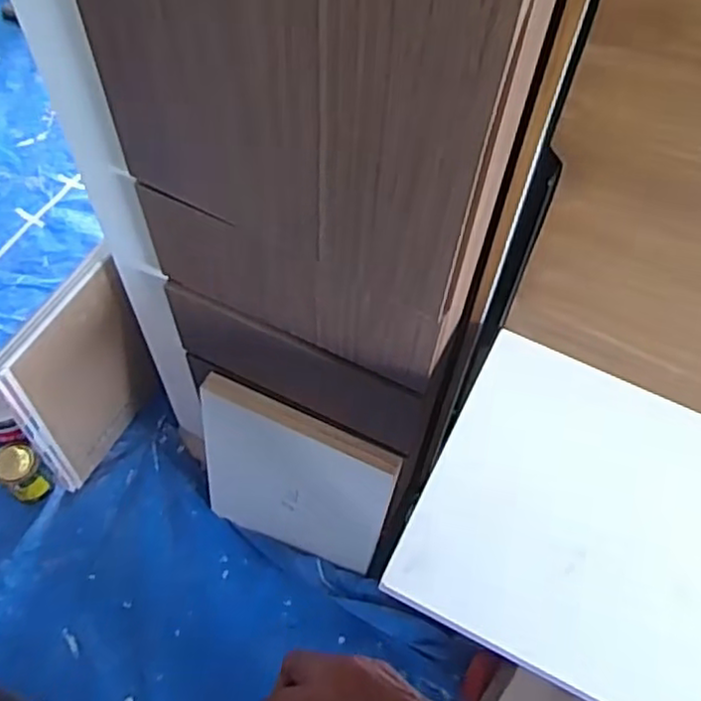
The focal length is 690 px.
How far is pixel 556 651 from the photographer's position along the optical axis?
1.566 metres

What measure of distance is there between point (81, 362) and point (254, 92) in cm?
84.1

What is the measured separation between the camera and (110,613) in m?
1.483

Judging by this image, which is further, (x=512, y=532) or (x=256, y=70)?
(x=512, y=532)

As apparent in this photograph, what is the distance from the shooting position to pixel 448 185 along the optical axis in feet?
2.137

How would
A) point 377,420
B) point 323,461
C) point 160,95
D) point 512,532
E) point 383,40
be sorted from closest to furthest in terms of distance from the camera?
point 383,40
point 160,95
point 377,420
point 323,461
point 512,532

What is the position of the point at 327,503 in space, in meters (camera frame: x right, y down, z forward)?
(-0.047, 0.310, 1.384)

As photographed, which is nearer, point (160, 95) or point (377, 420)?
point (160, 95)

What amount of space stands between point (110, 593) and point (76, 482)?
0.878 feet

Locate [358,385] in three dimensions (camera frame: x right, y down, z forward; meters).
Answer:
(0.014, 0.058, 1.120)

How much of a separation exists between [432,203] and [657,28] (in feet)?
0.791

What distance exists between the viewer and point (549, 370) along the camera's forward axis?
1.358m

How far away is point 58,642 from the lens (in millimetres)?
1455

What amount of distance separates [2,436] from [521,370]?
1.167 meters

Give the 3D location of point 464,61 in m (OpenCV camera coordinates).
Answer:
(0.090, -0.230, 0.545)

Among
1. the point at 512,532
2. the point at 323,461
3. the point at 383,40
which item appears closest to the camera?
the point at 383,40

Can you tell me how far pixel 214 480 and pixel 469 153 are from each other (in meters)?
1.083

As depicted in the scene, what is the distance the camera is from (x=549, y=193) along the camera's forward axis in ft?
2.542

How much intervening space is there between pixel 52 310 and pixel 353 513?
678mm

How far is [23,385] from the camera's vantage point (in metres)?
1.197

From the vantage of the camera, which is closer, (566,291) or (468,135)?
(468,135)

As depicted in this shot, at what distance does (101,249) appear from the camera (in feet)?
4.067

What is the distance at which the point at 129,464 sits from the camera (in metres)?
1.669
